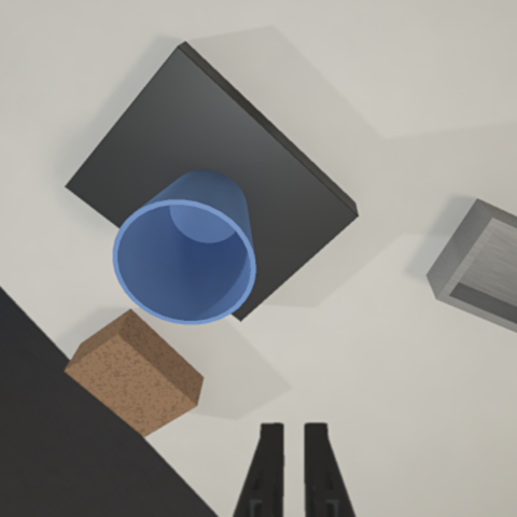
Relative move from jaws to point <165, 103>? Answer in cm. 8.6cm to the left, 2.6cm up and 26.6cm forward
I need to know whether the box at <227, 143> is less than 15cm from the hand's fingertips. no
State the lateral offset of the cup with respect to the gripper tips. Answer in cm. 7.7cm to the left
